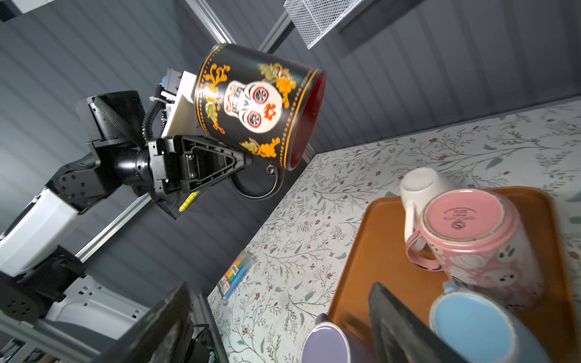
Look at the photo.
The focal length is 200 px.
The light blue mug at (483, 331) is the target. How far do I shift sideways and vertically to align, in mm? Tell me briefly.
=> 169 mm to the right and 95 mm down.
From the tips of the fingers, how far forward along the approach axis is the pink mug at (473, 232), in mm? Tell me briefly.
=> About 99 mm.
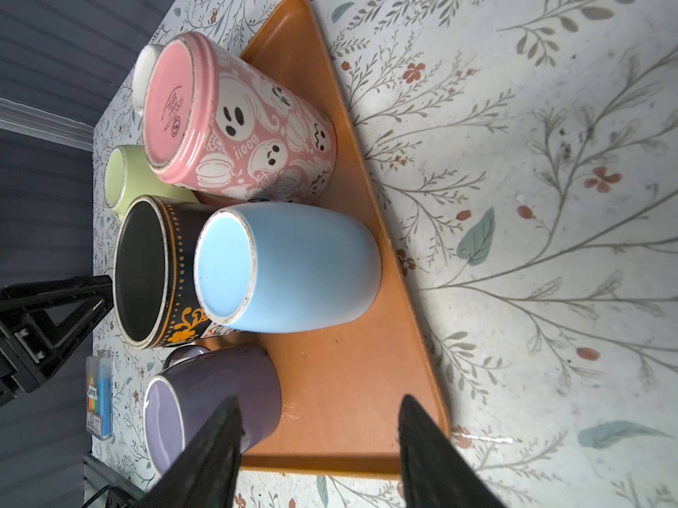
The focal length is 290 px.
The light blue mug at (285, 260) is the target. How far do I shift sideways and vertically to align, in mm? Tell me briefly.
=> 16 mm to the left and 18 mm up.
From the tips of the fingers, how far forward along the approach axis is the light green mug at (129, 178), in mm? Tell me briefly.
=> About 198 mm.
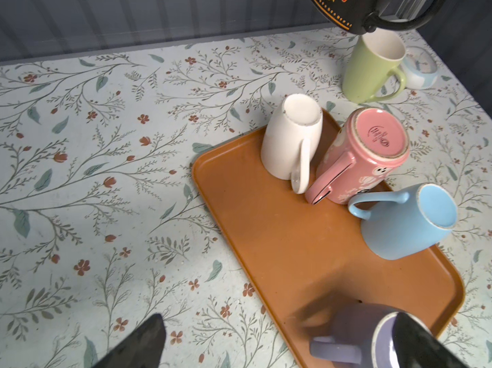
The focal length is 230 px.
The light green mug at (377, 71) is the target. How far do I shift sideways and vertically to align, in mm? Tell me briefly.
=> 174 mm to the right and 90 mm up.
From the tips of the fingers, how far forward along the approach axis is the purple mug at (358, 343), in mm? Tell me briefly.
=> About 78 mm.
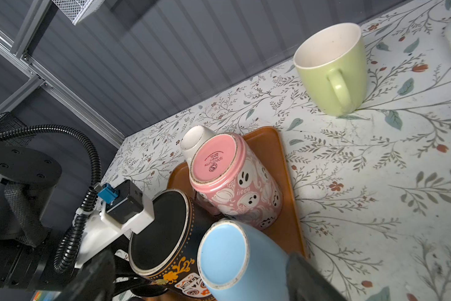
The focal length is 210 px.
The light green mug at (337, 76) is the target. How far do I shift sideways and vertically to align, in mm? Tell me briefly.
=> 170 mm to the right and 43 mm up.
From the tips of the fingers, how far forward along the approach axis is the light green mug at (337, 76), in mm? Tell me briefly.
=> About 196 mm.
